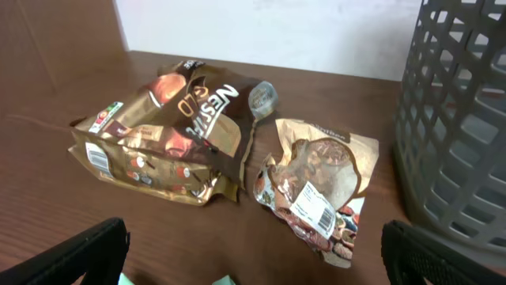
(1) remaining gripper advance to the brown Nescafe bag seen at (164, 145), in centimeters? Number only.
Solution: 17.1
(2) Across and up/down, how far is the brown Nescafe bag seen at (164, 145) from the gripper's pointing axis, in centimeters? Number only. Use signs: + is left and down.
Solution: [9.5, 4.9]
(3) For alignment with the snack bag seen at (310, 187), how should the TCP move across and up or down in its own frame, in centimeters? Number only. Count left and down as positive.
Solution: [-6.1, 9.2]
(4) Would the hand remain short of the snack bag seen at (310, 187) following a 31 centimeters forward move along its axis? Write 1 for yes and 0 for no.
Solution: 0
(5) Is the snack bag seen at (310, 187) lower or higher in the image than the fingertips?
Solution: higher
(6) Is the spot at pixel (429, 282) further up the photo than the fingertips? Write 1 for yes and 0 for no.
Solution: 0
